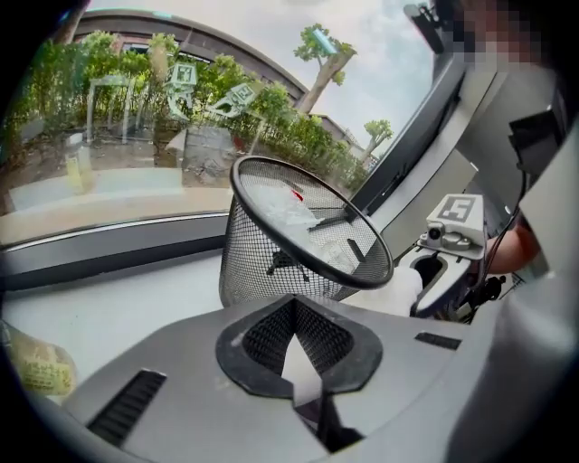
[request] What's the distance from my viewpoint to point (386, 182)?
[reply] approximately 73.5 centimeters
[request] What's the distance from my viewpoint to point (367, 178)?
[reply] approximately 78.1 centimeters
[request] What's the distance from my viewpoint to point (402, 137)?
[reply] approximately 59.2 centimeters
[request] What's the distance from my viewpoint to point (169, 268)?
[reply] approximately 21.1 centimeters
